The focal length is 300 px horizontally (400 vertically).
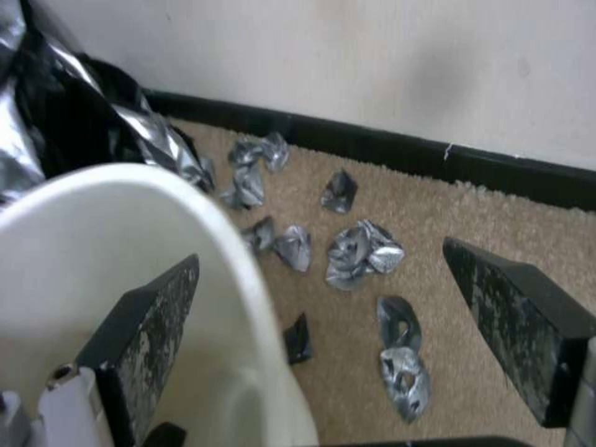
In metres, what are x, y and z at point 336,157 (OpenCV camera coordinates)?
(0.062, -0.081, 0.488)

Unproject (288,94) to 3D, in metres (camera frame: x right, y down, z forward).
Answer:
(-0.015, -0.146, 0.452)

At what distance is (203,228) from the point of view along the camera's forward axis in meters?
0.16

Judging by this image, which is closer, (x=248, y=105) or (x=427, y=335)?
(x=427, y=335)

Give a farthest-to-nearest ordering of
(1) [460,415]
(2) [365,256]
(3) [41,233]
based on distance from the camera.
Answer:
(2) [365,256] > (1) [460,415] > (3) [41,233]

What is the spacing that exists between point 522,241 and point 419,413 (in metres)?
0.21

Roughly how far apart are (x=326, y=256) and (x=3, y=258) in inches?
13.11

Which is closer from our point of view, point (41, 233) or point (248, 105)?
point (41, 233)

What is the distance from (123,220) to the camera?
18.8cm

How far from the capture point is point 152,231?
0.19 m

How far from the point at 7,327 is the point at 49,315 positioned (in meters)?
0.02

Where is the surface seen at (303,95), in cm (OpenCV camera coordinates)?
(0.8, -14.2, 44.1)

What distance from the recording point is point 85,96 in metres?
0.42

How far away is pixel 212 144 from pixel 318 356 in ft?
1.13

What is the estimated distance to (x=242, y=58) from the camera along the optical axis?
1.436ft

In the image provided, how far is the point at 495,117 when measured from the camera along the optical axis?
0.35 meters

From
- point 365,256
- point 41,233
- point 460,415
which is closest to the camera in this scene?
point 41,233

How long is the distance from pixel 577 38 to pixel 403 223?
0.733ft

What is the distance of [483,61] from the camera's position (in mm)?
310

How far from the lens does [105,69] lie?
54.8cm

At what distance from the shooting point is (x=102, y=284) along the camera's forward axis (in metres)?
0.21

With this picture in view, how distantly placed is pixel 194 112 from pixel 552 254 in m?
0.57
